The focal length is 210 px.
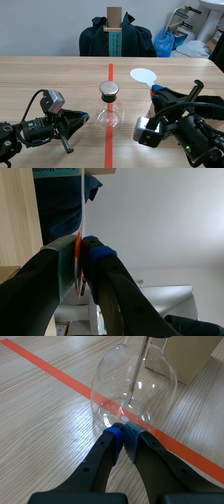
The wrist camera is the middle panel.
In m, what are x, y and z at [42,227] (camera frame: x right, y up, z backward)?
(-0.205, 0.073, -0.594)

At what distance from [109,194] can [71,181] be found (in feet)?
2.79

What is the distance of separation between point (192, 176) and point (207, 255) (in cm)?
122.7

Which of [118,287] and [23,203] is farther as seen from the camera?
[23,203]

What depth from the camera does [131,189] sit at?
1.30m

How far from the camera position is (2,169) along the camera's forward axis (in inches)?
13.23

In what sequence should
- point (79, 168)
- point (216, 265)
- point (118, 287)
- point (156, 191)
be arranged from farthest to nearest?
point (216, 265)
point (156, 191)
point (79, 168)
point (118, 287)

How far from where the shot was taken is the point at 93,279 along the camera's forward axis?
10.4 centimetres

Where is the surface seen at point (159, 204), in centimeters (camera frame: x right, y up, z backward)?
(33.0, 33.4, -145.2)

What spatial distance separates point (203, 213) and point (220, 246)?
0.64 meters

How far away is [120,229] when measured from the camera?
175.1 centimetres

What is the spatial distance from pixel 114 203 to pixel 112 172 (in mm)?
837

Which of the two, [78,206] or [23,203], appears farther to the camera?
[78,206]

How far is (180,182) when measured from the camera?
1.26 metres

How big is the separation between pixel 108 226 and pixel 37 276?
1.64 metres

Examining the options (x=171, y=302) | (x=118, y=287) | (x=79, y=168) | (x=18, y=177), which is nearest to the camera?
(x=118, y=287)

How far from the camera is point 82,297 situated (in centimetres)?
255.8

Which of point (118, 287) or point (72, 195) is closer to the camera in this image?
point (118, 287)

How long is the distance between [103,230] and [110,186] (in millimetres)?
530

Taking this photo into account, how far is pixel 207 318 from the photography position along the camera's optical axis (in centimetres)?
240.6

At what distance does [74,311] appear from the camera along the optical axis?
2338 mm

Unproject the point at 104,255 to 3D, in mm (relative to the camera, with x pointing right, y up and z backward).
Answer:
(-4, -2, -102)

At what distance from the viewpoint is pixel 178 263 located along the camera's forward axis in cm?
241.8
